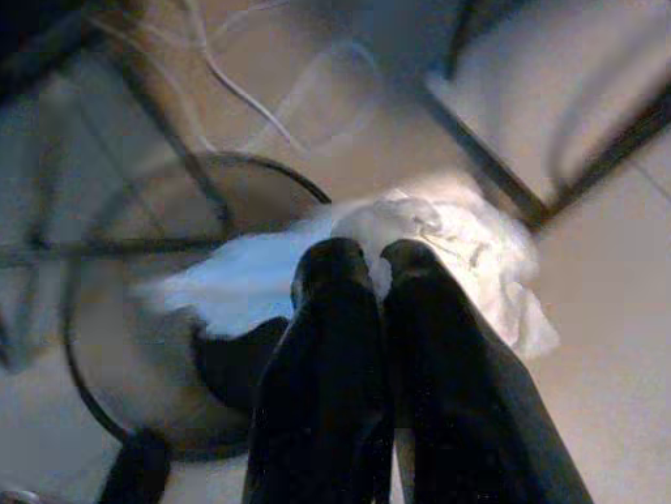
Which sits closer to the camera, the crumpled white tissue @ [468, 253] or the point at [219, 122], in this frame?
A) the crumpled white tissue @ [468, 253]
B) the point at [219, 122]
A
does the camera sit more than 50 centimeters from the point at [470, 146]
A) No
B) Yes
B
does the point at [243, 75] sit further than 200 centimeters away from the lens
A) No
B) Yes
A
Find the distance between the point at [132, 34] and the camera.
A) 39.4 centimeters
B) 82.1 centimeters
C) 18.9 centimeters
B
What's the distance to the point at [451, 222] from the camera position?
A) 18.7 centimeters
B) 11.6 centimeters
B
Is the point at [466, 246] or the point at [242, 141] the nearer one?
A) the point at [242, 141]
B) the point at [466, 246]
B
